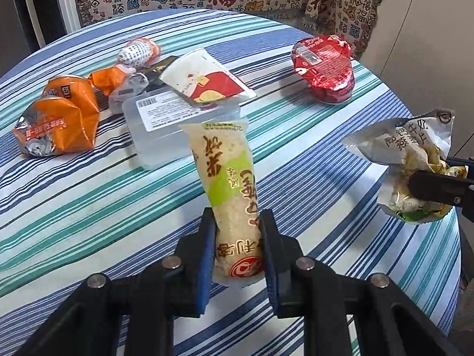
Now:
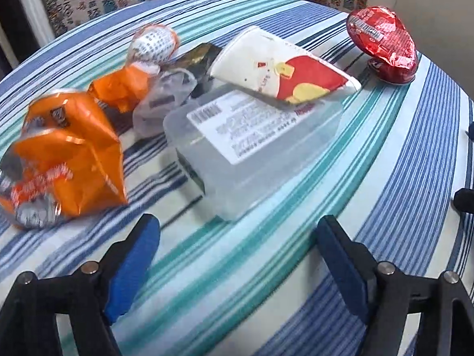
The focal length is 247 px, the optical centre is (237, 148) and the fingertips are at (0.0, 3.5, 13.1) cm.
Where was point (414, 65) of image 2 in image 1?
[349, 89]
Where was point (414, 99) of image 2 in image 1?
[344, 117]
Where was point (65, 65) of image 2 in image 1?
[80, 55]
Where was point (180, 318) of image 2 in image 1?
[100, 221]
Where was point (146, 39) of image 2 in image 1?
[129, 50]
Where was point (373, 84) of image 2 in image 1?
[304, 101]
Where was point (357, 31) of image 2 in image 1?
[296, 55]
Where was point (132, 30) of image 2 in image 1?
[135, 35]
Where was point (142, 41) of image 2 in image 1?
[126, 51]
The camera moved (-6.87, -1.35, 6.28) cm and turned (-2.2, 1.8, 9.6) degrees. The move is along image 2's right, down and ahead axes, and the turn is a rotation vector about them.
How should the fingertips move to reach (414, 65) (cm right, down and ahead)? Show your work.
Same point in image 1: (349, 89)
Lens distortion: too large to triangulate
Depth ≈ 17.2 cm
Right of the camera ≈ 16.1 cm
Down from the camera ≈ -7.5 cm
From the fingertips = (right, down, depth) - fingertips = (16.1, -7.5, 17.2) - (0.0, 3.5, 13.1) = (16.1, -11.0, 4.1) cm
Between the fingers? no
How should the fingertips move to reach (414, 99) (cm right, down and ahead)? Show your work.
Same point in image 1: (344, 117)
Lens distortion: too large to triangulate
Depth ≈ 18.6 cm
Right of the camera ≈ 16.8 cm
Down from the camera ≈ -4.6 cm
From the fingertips = (right, down, depth) - fingertips = (16.8, -4.6, 18.6) - (0.0, 3.5, 13.1) = (16.8, -8.1, 5.5) cm
Between the fingers? no
